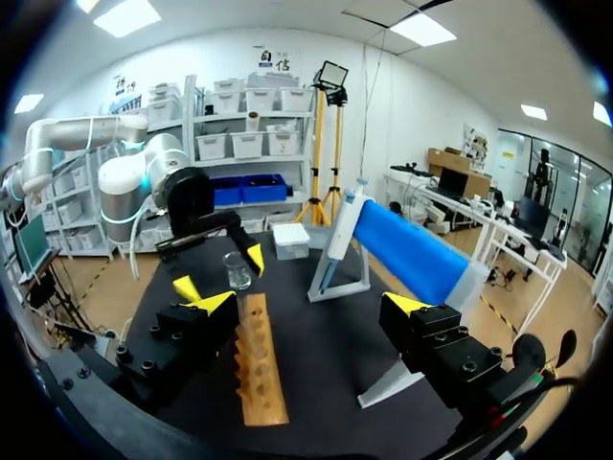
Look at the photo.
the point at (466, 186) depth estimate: 2.222 m
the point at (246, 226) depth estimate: 1.943 m
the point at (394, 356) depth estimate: 0.306 m
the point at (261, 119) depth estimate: 1.815 m
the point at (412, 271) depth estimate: 0.212 m
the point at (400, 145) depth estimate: 2.609 m
